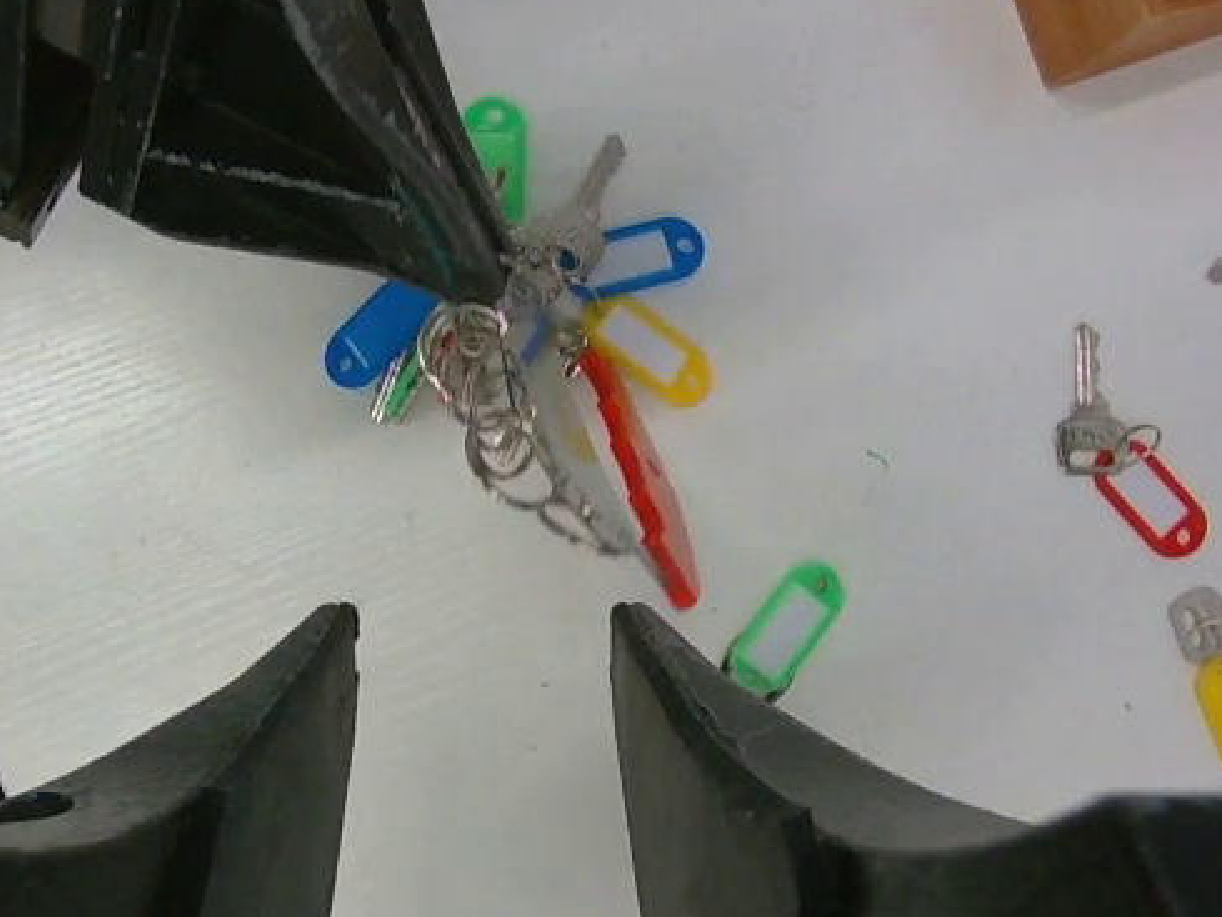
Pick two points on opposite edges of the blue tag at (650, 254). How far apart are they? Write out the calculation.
True span ~ 3.7 cm
Edge pixels: (596, 267), (703, 242)
Span in pixels = sqrt((703 - 596)**2 + (267 - 242)**2) = 110 px
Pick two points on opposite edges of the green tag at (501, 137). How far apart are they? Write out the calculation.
True span ~ 3.7 cm
Edge pixels: (485, 97), (527, 202)
Span in pixels = sqrt((527 - 485)**2 + (202 - 97)**2) = 113 px
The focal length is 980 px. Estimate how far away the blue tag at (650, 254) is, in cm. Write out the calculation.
Distance = focal length * true span / span in pixels = 980 * 3.7 / 110 = 33.0 cm
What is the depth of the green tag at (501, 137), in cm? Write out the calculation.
Distance = focal length * true span / span in pixels = 980 * 3.7 / 113 = 32.1 cm
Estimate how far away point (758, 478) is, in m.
0.326
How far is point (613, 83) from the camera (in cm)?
32.4
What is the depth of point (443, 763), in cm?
31.6
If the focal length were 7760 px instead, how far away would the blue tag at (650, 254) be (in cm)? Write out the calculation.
Distance = focal length * true span / span in pixels = 7760 * 3.7 / 110 = 261.0 cm
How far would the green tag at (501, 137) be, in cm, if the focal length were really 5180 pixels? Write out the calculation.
Distance = focal length * true span / span in pixels = 5180 * 3.7 / 113 = 169.6 cm
